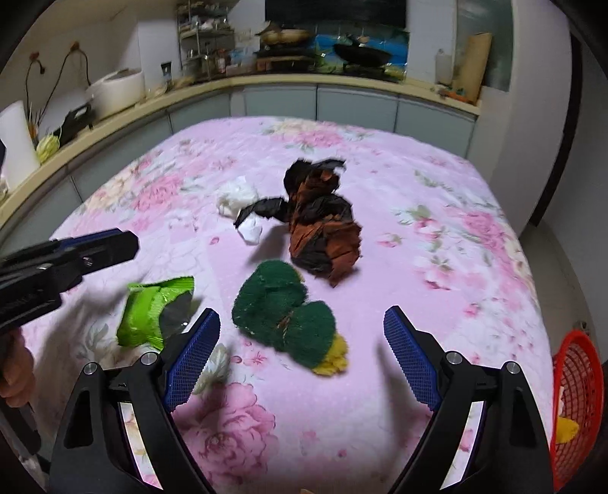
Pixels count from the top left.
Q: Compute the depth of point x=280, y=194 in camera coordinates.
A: The depth of point x=280, y=194 is 25.0 cm.
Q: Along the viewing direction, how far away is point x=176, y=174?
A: The camera's distance to point x=176, y=174 comes out to 29.2 cm.
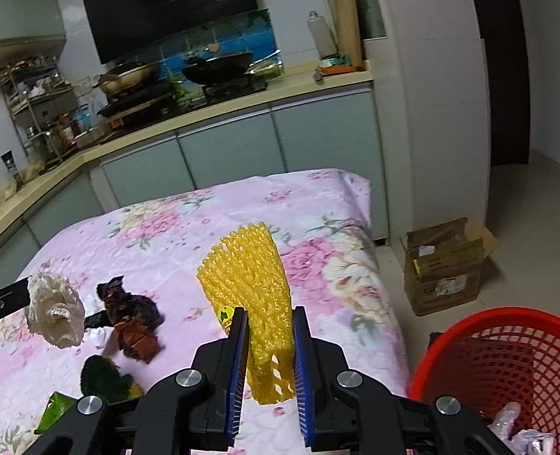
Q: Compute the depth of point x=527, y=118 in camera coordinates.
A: The depth of point x=527, y=118 is 164.0 cm.
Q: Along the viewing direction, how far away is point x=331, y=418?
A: The camera's distance to point x=331, y=418 comes out to 6.6 cm.
